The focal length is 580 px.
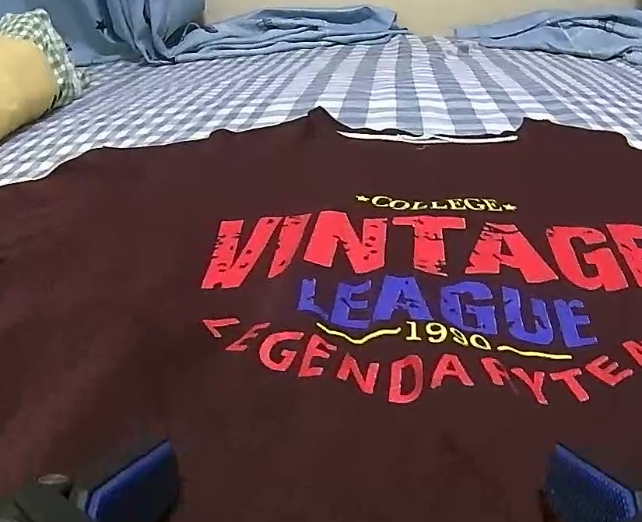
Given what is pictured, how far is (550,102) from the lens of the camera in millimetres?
689

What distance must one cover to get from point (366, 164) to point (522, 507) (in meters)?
0.354

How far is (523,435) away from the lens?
188mm

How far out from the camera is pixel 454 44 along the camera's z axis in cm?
119.0

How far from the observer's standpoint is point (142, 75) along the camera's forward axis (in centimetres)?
111.3

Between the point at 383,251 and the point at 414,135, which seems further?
the point at 414,135

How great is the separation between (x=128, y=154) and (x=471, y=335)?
1.285 feet

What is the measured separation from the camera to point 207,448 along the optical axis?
192 mm

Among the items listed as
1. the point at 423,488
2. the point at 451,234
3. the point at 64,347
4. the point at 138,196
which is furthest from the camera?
the point at 138,196

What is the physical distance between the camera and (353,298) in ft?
0.938

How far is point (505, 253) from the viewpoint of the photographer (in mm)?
323

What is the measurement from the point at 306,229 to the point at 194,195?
112 millimetres

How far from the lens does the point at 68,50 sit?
4.521ft

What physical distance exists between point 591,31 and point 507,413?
122.3 centimetres

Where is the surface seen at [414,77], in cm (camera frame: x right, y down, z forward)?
(13.8, -28.0, 83.9)

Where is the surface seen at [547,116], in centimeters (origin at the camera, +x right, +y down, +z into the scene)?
(26.1, -17.3, 62.4)

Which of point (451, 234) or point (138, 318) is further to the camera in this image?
point (451, 234)
